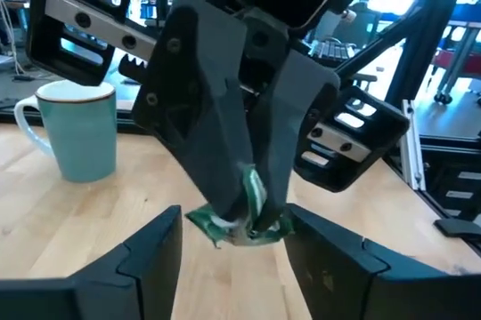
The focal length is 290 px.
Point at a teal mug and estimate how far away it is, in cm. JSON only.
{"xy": [75, 107], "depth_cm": 33.4}
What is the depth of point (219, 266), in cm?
28.4
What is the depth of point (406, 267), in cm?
6.0
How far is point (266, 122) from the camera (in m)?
0.10
